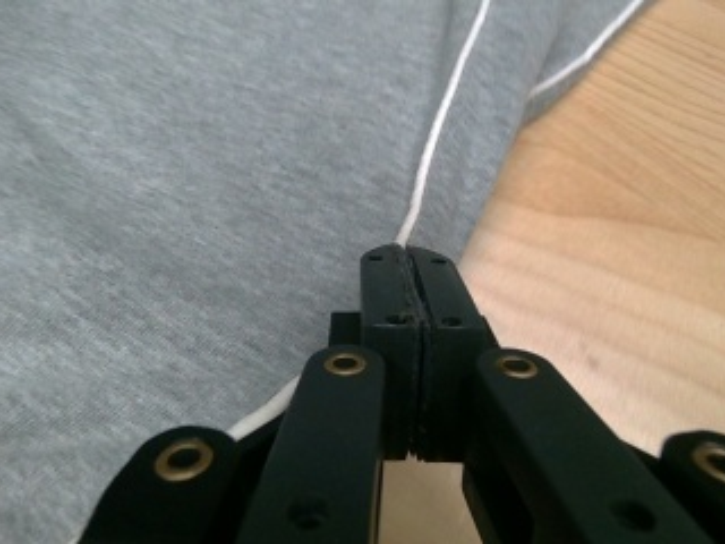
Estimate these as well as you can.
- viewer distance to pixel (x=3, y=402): 9.1 centimeters
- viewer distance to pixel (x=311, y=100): 14.2 centimeters
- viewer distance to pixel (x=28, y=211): 11.0 centimeters
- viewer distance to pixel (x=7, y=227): 10.7 centimeters
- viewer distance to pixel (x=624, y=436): 11.6 centimeters
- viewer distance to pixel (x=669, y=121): 15.7 centimeters
